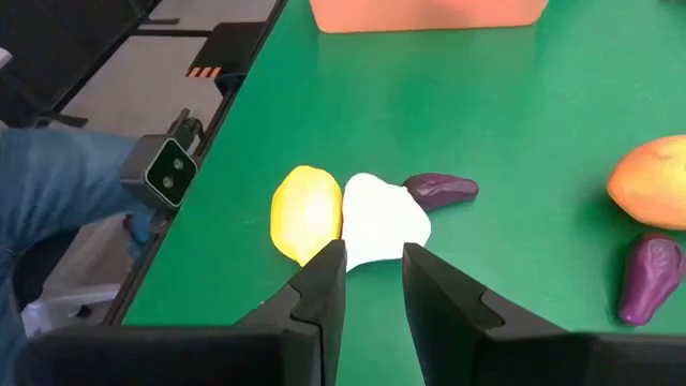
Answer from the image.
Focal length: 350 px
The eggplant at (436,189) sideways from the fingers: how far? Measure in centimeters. right 5.4cm
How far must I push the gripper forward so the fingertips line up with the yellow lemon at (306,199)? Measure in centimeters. 10.5cm
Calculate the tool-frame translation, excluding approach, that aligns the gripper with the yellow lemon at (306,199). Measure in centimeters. left 3.4cm; down 2.3cm
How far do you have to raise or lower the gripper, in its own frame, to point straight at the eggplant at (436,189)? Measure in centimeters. down 2.6cm
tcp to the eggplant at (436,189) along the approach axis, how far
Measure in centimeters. 13.2cm
